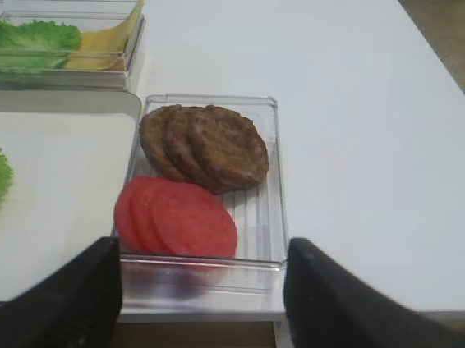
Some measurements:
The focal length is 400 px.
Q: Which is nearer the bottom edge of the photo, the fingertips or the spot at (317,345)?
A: the spot at (317,345)
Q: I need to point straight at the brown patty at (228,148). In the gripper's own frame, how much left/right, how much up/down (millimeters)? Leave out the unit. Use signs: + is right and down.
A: (25, 37)
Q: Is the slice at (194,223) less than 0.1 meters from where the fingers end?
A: no
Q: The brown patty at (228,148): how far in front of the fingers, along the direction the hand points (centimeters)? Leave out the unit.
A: 25.4
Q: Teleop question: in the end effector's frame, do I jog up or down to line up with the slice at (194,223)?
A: down
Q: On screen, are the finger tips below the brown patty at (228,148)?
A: yes
